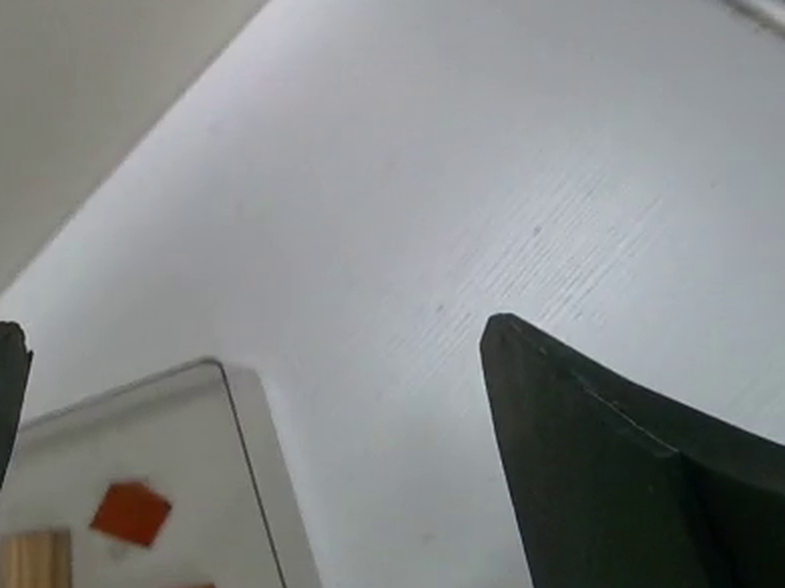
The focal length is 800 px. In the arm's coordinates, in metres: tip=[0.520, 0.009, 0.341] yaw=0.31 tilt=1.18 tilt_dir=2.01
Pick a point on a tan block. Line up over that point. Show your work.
Tan block: at (37, 586)
Spot straight below the gripper: (447, 419)
Offset right in the picture ≈ -0.233 m
Offset up in the picture ≈ -0.088 m
Picture right, in the arm's axes = (cos(yaw), sin(yaw)) = (cos(0.31), sin(0.31)) = (0.952, 0.305)
Picture up, in the arm's axes = (-sin(yaw), cos(yaw)) = (-0.305, 0.952)
Move = offset right * picture right + offset up * picture up = -0.233 * (0.952, 0.305) + (-0.088) * (-0.305, 0.952) = (-0.195, -0.155) m
Goal = tip + move = (0.520, 0.009) + (-0.195, -0.155) = (0.325, -0.146) m
Distance to move = sqrt((-0.195)^2 + (-0.155)^2) = 0.249 m
Lined up before moving (within 0.02 m)? 0.249 >= 0.02, so no
